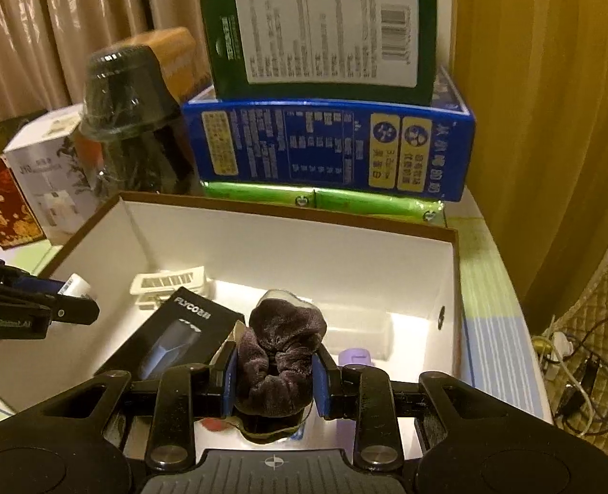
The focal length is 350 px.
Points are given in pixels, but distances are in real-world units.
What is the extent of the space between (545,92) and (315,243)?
0.458 meters

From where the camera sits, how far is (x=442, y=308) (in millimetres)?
271

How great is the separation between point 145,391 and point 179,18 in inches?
54.93

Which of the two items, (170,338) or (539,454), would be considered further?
(170,338)

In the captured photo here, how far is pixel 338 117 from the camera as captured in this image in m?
0.301

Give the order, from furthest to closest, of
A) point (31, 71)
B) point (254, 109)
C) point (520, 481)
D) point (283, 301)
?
point (31, 71), point (254, 109), point (283, 301), point (520, 481)

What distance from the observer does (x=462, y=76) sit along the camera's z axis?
43.9 centimetres

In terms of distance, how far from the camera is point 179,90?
34.5 centimetres

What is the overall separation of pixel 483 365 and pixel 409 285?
0.109 m

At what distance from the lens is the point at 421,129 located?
28.8 cm

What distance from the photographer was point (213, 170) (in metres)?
0.370

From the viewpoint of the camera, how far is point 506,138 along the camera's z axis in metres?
0.492

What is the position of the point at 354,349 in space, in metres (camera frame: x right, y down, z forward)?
(0.044, 0.086, 0.294)

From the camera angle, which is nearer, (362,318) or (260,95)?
(260,95)

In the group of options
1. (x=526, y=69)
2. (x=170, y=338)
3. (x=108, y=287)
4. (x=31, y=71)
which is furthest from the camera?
(x=31, y=71)

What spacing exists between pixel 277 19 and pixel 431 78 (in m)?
0.136

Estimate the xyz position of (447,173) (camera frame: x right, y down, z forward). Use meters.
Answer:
(0.133, -0.069, 0.309)

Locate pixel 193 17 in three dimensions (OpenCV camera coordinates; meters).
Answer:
(-0.391, -0.867, 1.099)

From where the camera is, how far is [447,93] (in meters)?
0.318

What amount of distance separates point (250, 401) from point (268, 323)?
0.101 ft

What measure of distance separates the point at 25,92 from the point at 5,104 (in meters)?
0.193

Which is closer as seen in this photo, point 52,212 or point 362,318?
point 362,318

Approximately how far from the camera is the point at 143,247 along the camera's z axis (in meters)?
0.394
